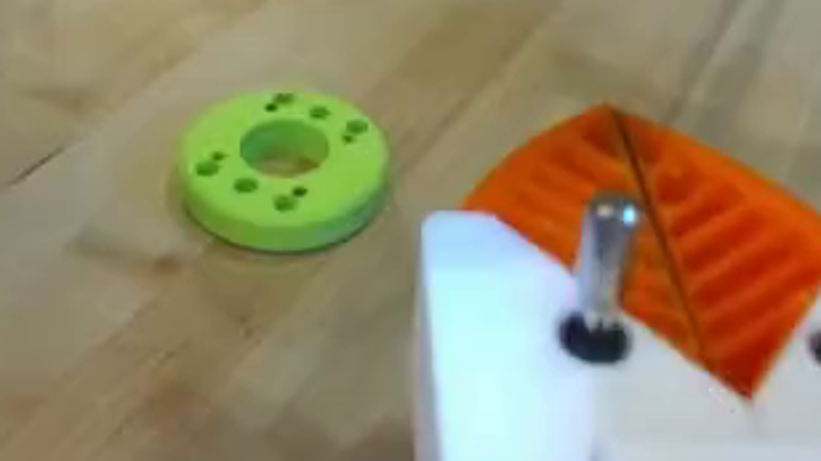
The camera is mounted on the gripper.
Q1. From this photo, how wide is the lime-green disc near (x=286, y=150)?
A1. Roughly 9 cm

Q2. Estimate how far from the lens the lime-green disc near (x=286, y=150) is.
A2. Roughly 43 cm

